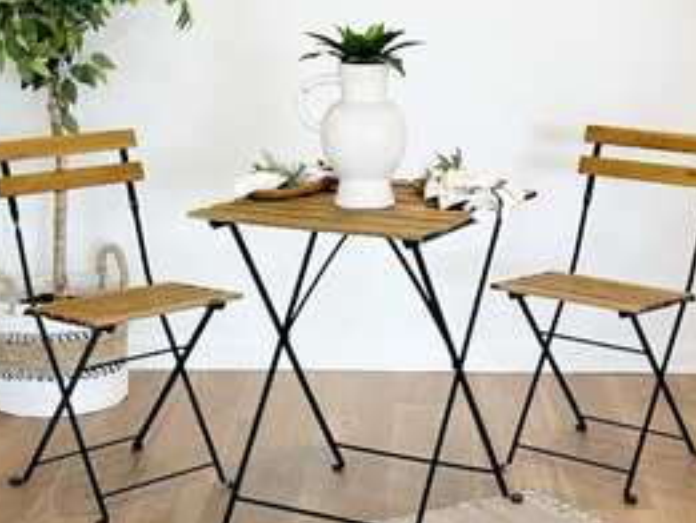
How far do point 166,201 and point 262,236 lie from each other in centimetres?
32

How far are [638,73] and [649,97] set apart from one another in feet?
0.27

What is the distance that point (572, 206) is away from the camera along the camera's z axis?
5020 mm

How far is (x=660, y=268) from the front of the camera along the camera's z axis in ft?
16.6

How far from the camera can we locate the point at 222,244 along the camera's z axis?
16.7 feet

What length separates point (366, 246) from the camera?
16.6 ft

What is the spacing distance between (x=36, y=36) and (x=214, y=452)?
125cm

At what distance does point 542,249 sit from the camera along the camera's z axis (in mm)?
5052

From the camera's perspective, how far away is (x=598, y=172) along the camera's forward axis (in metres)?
4.37

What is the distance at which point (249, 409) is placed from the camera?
15.5 ft

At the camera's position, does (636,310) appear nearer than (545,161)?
Yes

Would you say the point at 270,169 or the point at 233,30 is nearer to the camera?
the point at 270,169

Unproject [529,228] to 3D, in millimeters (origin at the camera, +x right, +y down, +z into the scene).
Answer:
(557, -103, 5045)

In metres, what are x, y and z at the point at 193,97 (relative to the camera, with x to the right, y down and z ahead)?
(-0.47, -0.50, 5.03)

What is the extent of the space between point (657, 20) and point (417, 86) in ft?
2.47

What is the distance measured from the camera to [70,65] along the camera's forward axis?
15.7ft

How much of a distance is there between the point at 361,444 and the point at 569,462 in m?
0.56

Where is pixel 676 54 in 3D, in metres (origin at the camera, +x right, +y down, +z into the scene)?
(0.99, -0.62, 4.92)

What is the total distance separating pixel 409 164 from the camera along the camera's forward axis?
198 inches

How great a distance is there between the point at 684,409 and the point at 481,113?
107 centimetres

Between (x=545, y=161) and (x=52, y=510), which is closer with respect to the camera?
(x=52, y=510)
